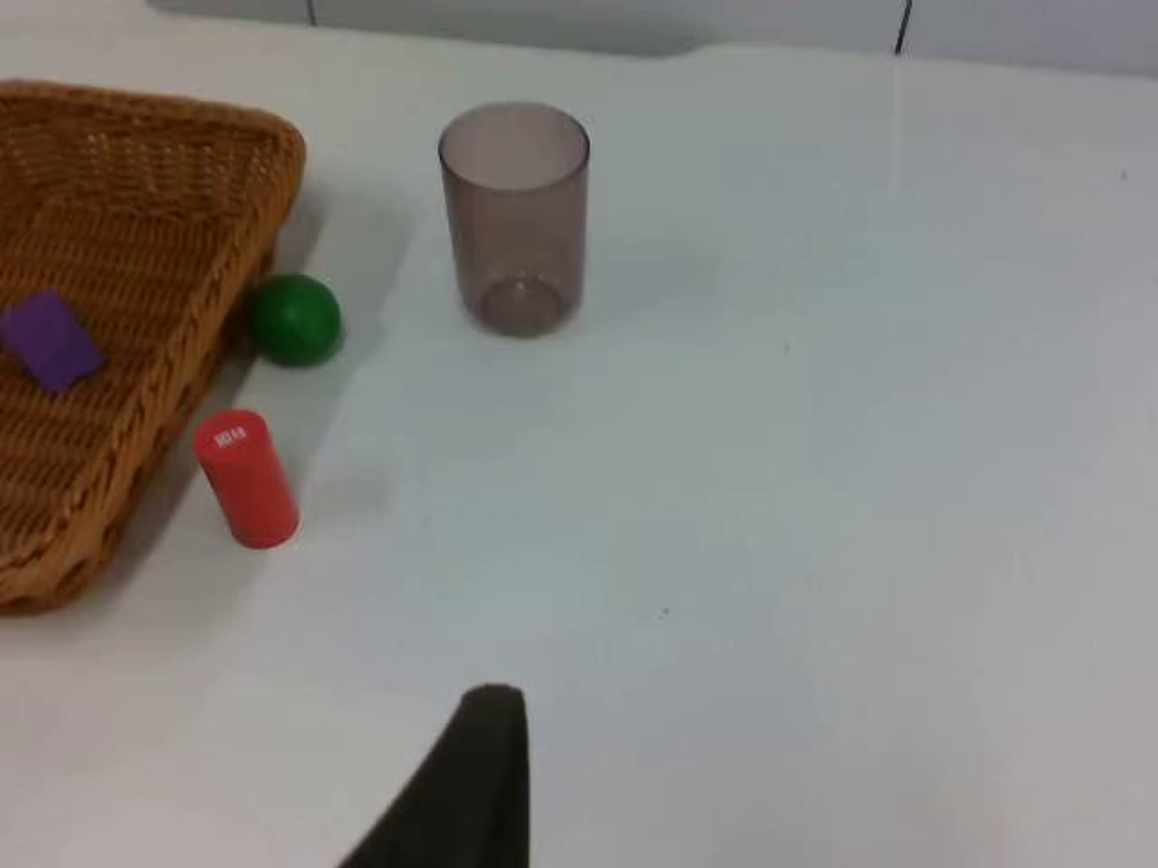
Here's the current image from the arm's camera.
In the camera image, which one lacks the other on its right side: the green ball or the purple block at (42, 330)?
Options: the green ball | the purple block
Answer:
the green ball
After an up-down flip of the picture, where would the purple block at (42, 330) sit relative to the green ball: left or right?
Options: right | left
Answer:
left
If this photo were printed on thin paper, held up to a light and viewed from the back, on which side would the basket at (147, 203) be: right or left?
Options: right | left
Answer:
right
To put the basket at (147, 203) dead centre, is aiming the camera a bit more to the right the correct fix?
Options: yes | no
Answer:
no
